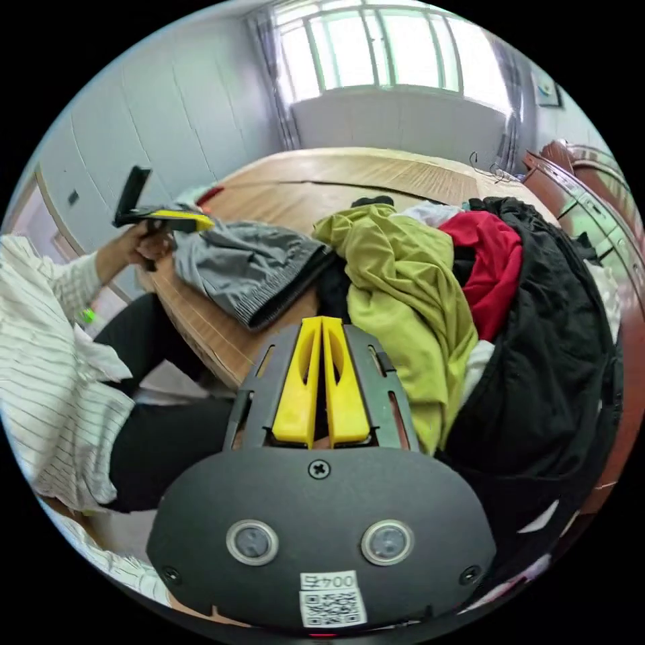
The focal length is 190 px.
In camera coordinates, the spot at (469, 245) has a depth of 21.6 centimeters.
The photo places the spot at (185, 256) at a depth of 48.8 centimeters.
The range from the camera to the spot at (326, 263) is 34.5 centimeters.
From the lens, the spot at (318, 307) is about 32.0 centimeters away.
Of the two, the spot at (323, 195) and the spot at (243, 320), the farther is the spot at (323, 195).
The spot at (207, 259) appears at a camera distance of 43.3 centimeters.
